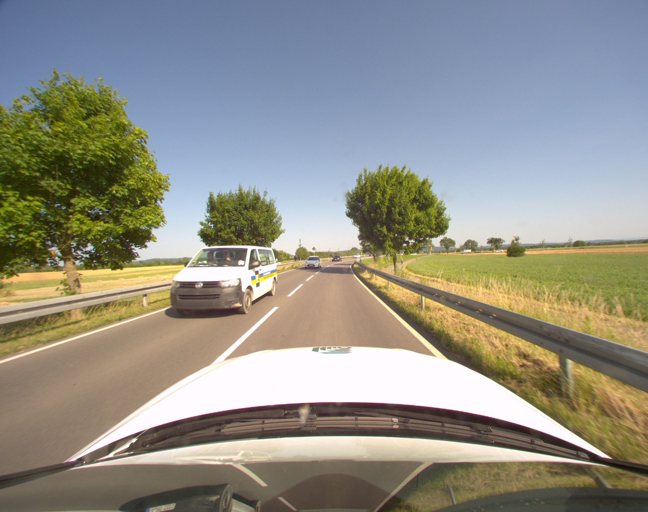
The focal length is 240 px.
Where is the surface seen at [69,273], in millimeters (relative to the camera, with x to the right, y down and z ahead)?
(-8899, 653, 8327)

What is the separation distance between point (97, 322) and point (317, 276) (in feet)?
43.0

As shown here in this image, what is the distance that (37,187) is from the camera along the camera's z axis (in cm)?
668

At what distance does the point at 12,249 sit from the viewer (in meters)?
6.69

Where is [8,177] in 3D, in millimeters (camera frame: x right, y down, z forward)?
(-8102, -1917, 6145)

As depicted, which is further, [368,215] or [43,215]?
[368,215]

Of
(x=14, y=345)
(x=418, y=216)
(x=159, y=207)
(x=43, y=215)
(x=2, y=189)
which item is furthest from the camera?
(x=418, y=216)

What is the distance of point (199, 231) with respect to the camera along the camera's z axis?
21.7 m

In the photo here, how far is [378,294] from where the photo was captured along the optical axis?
9.37m

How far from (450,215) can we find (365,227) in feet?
24.8

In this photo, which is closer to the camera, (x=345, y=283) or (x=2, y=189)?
(x=2, y=189)

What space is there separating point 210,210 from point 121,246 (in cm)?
1479

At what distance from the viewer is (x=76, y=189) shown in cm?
757

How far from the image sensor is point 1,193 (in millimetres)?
5908

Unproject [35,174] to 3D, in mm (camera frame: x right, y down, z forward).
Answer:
(-7548, -2028, 6238)

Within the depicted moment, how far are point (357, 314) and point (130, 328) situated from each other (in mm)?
5217

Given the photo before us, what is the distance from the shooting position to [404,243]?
73.3 feet

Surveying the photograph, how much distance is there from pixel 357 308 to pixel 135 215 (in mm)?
7912

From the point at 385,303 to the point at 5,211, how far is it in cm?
1046

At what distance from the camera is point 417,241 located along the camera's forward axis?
2173 cm

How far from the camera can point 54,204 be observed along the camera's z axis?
6957mm

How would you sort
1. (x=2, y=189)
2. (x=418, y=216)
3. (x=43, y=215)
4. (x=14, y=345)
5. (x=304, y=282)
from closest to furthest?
(x=14, y=345) → (x=2, y=189) → (x=43, y=215) → (x=304, y=282) → (x=418, y=216)
